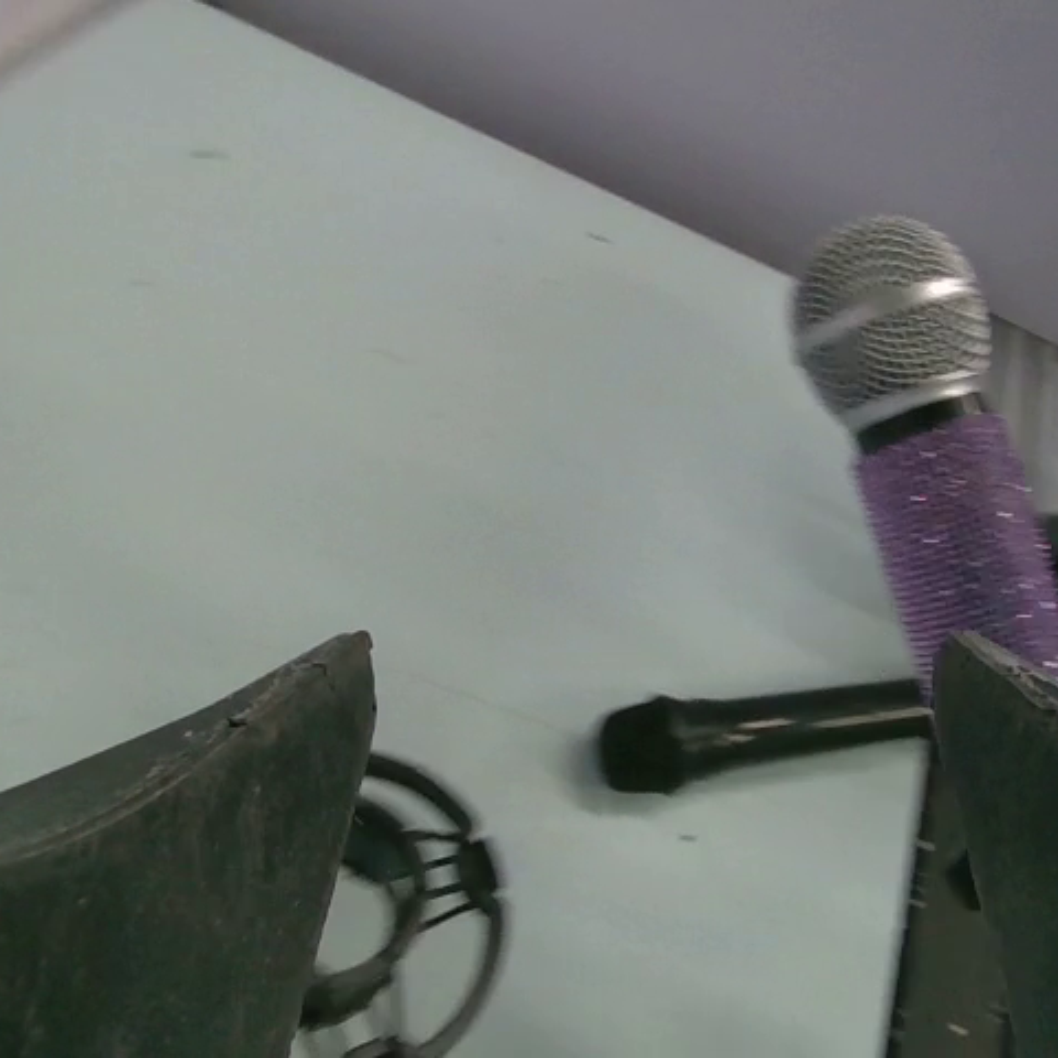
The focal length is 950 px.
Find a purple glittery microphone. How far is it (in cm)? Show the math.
Pixel: (891, 307)
Edges: (858, 483), (1009, 441)
Size in the image = √((1009 - 858)² + (483 - 441)²) = 157 px
Real size ≈ 4.0 cm
Depth = focal length × real size / size in the image = 950 × 4.0 / 157 = 24.2 cm
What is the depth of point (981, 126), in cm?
68.6
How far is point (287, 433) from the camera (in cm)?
53.9
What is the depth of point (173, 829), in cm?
8.7
